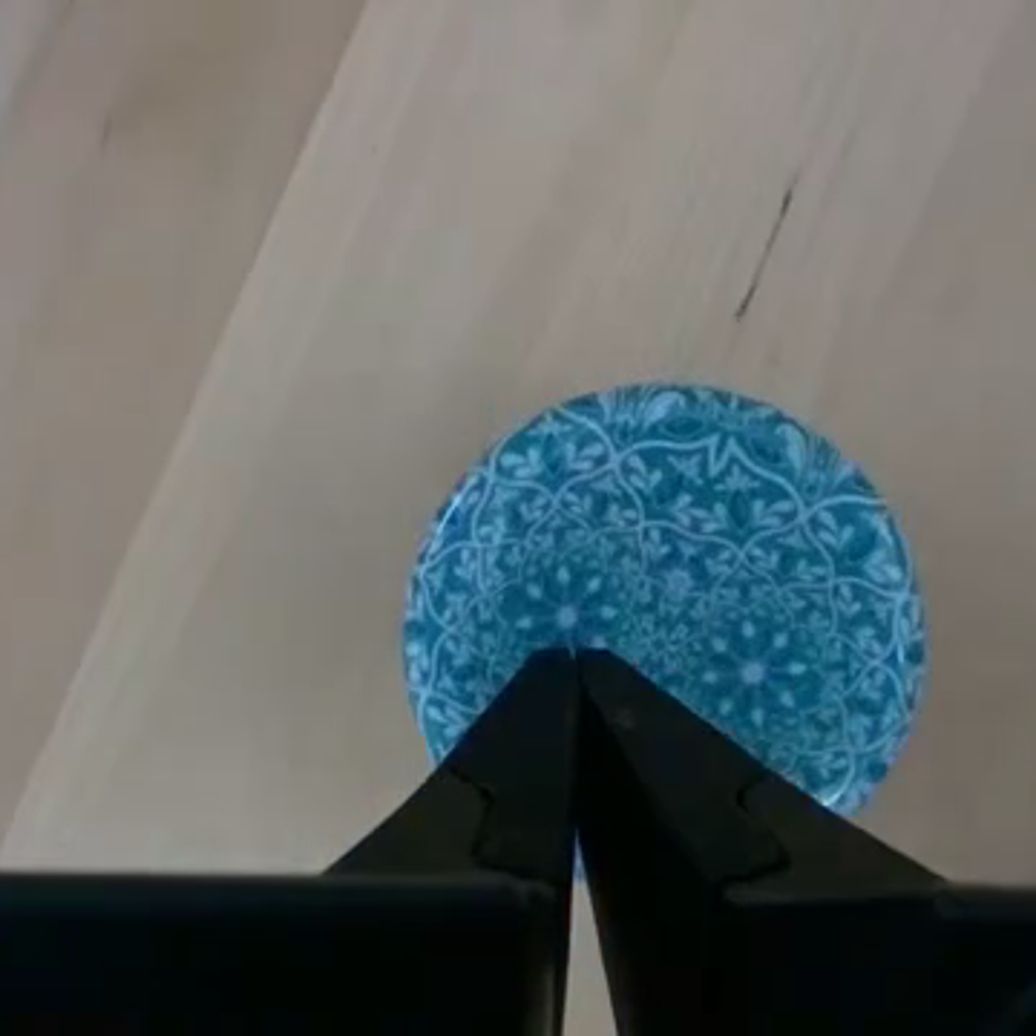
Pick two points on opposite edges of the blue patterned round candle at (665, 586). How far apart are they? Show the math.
Real size ≈ 5.6 cm
Endpoints: (421, 555), (918, 619)
Apparent size = √((918 − 421)² + (619 − 555)²) = 501 px
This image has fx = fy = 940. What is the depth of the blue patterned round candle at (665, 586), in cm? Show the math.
Distance from the camera = focal length × real size / apparent size = 940 × 5.6 / 501 = 10.5 cm
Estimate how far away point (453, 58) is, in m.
0.14
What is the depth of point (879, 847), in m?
0.06
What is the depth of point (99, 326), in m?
0.14
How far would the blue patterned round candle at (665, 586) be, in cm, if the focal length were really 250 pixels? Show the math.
Distance from the camera = focal length × real size / apparent size = 250 × 5.6 / 501 = 2.8 cm
